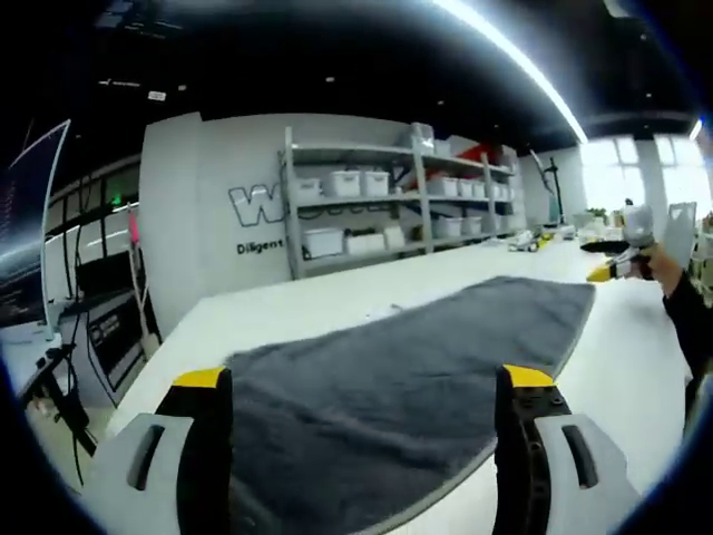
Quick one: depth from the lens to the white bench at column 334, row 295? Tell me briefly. Looks like 68 centimeters.
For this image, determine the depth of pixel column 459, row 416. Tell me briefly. It's about 17 centimeters away.
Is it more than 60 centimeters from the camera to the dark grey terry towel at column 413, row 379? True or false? false
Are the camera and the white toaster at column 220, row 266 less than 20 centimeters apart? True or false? I'd need a view that shows the white toaster, and this one doesn't.
